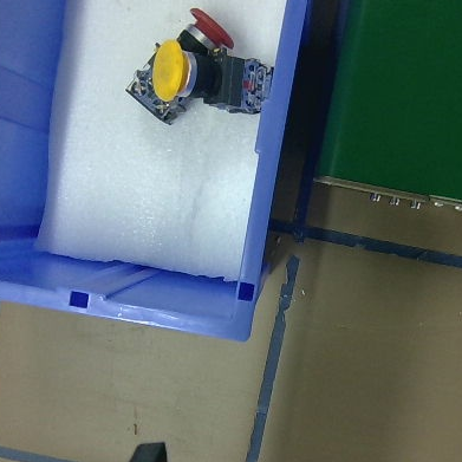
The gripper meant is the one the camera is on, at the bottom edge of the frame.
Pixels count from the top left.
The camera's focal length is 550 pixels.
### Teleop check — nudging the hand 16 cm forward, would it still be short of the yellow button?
Yes.

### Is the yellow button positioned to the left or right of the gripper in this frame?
Left.

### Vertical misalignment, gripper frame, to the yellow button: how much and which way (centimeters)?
Up by 16.2 cm.

